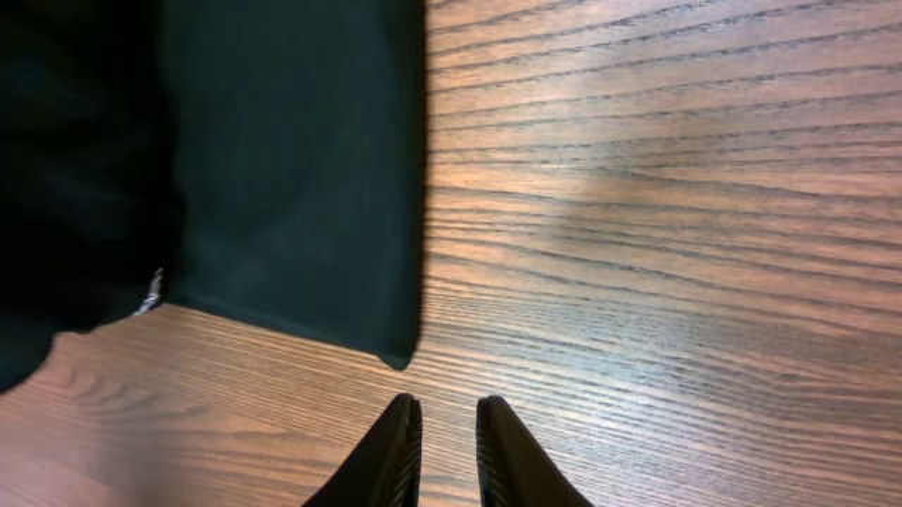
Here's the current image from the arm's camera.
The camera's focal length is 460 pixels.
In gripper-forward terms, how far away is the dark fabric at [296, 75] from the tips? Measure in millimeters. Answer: Something like 139mm.
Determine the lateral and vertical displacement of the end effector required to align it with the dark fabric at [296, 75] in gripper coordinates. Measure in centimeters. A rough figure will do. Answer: Move 7cm to the left and 6cm up.
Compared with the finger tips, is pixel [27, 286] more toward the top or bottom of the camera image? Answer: Pixel [27, 286] is nearer the top of the camera image than the finger tips.
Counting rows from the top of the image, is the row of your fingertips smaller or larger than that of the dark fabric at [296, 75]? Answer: The row number is larger for the fingertips.
